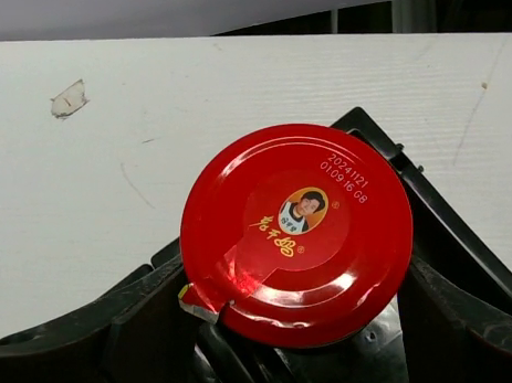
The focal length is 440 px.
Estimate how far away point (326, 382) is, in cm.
24.2
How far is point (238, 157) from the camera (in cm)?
13.2
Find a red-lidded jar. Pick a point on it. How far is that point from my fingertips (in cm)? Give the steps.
Where the fingertips would meet: pixel (301, 262), depth ~ 14.9 cm
Red-lidded jar: pixel (296, 231), depth ~ 12.2 cm
Ahead = object depth - fingertip depth = 12.2 - 14.9 = -2.7 cm
Right of the fingertips ~ 0.0 cm
Down from the fingertips ~ -1.2 cm
Straight-line distance = sqrt(ahead**2 + right**2 + down**2) = sqrt((-2.7)**2 + 0.0**2 + (-1.2)**2) = 3.0 cm
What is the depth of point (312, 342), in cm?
11.3
